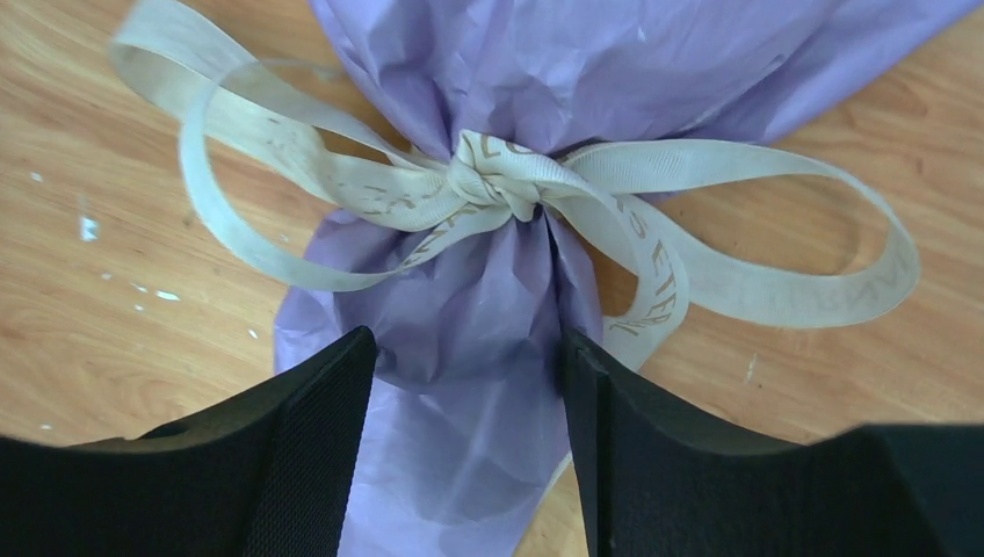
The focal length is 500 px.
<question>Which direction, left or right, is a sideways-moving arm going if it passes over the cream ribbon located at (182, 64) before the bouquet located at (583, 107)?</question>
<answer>right</answer>
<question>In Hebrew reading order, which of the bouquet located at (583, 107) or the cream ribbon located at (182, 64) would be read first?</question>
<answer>the bouquet</answer>
